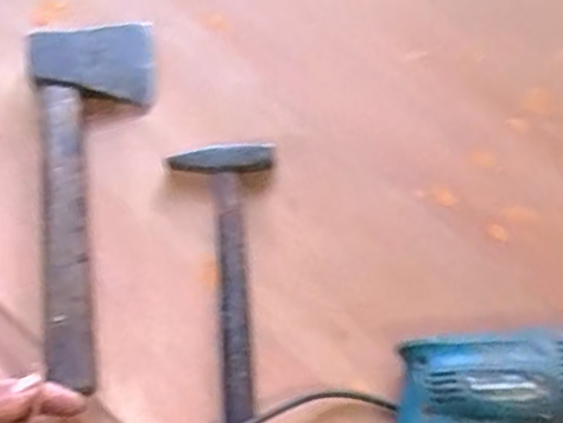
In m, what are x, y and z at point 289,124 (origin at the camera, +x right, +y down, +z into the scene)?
(0.007, -0.076, 0.684)

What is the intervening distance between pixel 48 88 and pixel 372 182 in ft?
0.941

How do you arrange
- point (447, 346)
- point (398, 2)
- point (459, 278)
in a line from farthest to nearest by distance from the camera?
point (398, 2) → point (459, 278) → point (447, 346)

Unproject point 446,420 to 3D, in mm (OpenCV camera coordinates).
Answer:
(117, 149, 556)

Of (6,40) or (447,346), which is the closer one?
(447,346)

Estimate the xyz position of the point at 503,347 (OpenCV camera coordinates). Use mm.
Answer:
(161, 99, 564)

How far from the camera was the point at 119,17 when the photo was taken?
0.710 metres

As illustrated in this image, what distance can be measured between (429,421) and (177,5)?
0.423m

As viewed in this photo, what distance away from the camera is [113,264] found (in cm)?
65.0

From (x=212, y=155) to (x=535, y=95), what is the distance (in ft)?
0.956

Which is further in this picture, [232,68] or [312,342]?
[232,68]

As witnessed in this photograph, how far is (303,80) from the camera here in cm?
69.9

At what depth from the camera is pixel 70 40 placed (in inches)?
27.33

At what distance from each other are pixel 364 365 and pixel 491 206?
17.4 cm

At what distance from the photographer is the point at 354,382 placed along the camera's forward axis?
62.3cm

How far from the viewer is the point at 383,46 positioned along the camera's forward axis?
707 mm

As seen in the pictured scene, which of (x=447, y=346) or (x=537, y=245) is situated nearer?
(x=447, y=346)

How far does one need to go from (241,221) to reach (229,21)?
0.192 metres

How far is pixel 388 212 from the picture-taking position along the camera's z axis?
2.165 ft

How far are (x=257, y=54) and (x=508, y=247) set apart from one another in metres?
0.278

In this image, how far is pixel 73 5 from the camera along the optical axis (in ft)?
2.369

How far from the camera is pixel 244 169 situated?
2.177 ft

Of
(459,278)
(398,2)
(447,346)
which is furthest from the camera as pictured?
(398,2)
